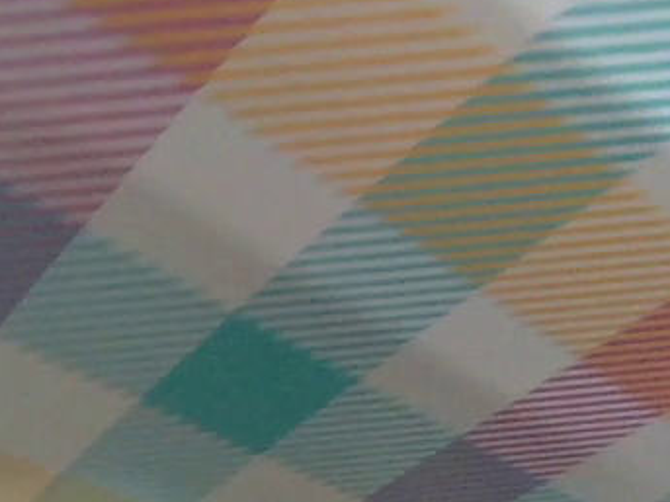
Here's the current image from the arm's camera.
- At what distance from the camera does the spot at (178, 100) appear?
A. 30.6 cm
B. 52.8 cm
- A
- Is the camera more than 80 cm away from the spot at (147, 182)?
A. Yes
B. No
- B
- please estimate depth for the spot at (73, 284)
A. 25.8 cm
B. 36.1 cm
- B
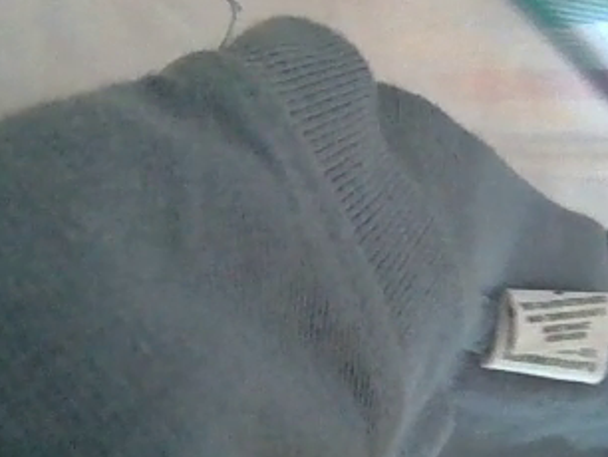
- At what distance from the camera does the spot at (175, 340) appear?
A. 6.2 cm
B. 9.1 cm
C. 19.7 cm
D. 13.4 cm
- A
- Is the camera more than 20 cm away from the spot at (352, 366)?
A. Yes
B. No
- B
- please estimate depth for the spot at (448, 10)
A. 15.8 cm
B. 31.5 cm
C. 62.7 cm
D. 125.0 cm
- B
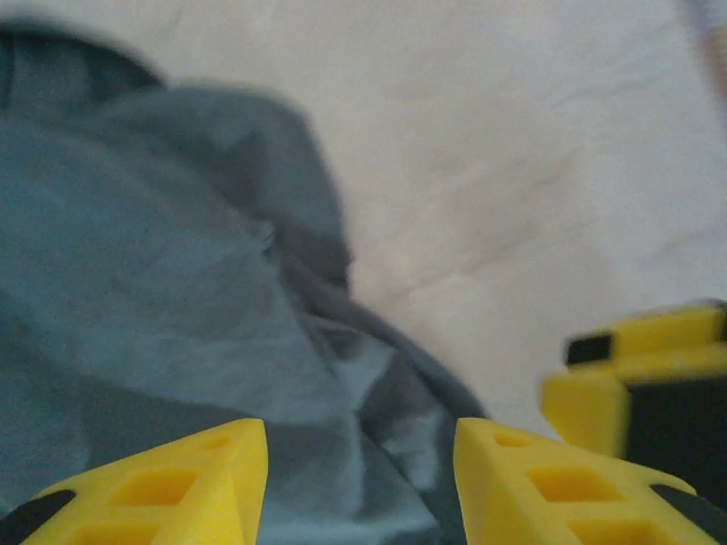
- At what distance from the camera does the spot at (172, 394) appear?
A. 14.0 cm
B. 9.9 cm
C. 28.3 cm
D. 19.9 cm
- D
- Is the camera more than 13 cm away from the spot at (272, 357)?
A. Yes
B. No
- A
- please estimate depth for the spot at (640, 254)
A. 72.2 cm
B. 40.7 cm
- B
